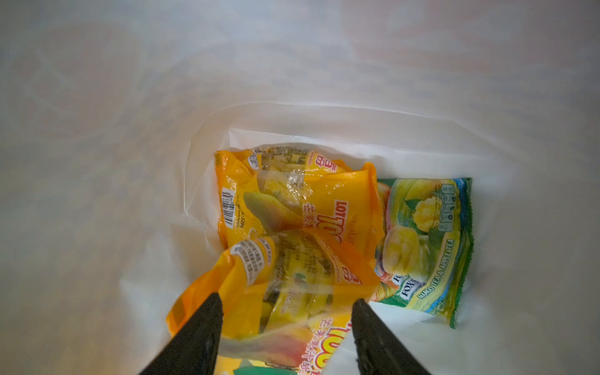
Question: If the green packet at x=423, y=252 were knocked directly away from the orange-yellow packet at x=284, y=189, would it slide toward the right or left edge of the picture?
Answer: Right.

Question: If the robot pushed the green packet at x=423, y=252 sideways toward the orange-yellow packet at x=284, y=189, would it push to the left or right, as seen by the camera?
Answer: Left.

